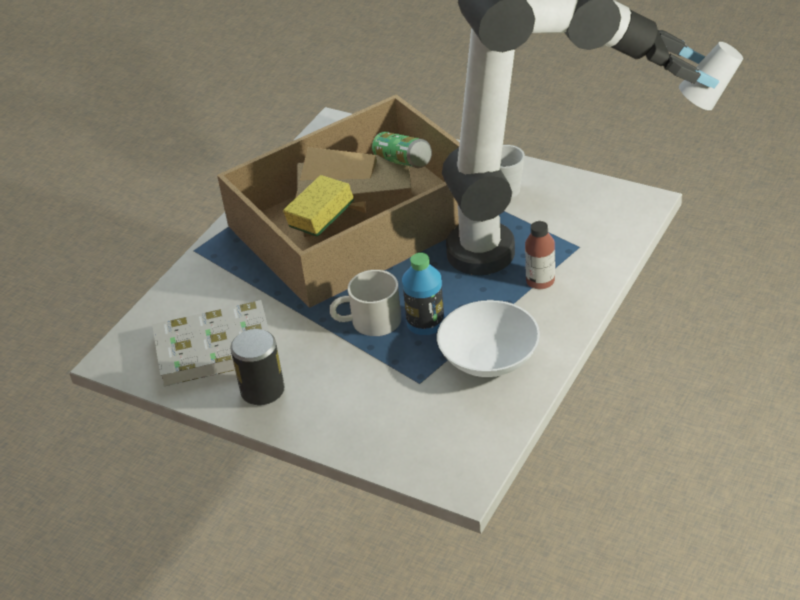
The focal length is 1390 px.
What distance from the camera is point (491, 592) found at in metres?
3.03

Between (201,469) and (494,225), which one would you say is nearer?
(494,225)

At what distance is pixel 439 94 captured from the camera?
4.50 m

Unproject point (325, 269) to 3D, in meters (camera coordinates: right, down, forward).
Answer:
(-0.129, -0.053, 2.409)

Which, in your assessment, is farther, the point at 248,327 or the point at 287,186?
the point at 287,186

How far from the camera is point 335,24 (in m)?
4.88

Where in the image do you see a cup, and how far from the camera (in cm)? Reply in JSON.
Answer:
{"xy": [717, 69], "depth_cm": 236.7}

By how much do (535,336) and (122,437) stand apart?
153.6 centimetres

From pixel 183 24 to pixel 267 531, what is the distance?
2.38m

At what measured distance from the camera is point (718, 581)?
3.00 m

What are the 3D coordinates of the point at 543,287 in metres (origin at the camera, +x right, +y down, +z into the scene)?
(0.250, -0.022, 2.420)

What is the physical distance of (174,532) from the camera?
3.23 meters

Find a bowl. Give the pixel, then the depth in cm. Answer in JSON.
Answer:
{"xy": [488, 338], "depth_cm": 233.4}

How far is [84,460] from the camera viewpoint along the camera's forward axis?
3.43 metres

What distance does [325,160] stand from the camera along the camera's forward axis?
101.40 inches

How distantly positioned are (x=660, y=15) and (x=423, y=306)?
2757 millimetres

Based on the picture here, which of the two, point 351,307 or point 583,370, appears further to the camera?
point 583,370

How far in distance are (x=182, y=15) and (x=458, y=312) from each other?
302.4 centimetres

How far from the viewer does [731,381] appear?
344.2 cm
